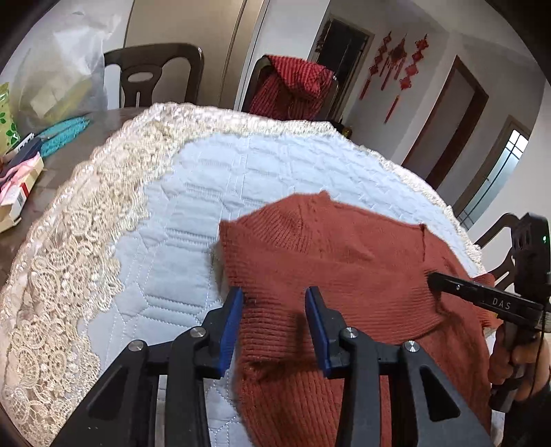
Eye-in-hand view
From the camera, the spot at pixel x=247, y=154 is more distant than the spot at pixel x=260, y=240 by 12 cm.
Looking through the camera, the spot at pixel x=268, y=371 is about 11 cm away.
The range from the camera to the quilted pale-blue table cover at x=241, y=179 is 24 cm.
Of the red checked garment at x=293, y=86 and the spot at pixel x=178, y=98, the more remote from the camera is the red checked garment at x=293, y=86.
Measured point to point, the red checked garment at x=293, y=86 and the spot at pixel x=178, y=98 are 47 cm apart.
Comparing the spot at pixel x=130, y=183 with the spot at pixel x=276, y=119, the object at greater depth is the spot at pixel x=276, y=119.
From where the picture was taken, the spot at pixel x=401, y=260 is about 21 cm away.
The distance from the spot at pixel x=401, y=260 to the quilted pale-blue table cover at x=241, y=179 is 21 cm.
